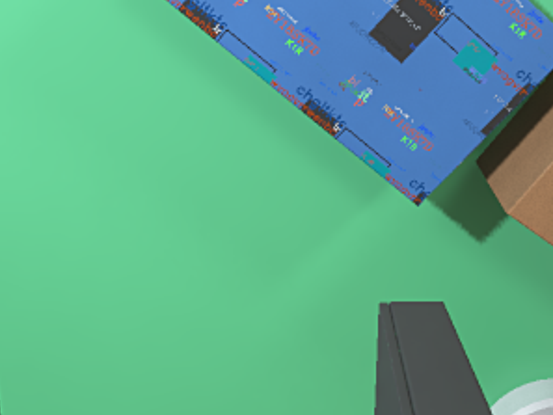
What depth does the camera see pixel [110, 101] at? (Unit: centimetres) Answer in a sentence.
In this image, the depth of pixel [110, 101] is roughly 43.8 centimetres.
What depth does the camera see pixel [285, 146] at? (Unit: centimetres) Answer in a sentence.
In this image, the depth of pixel [285, 146] is roughly 44.9 centimetres.
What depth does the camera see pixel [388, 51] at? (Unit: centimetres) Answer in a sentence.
In this image, the depth of pixel [388, 51] is roughly 38.3 centimetres.
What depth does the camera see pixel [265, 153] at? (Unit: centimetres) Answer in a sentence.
In this image, the depth of pixel [265, 153] is roughly 45.1 centimetres.
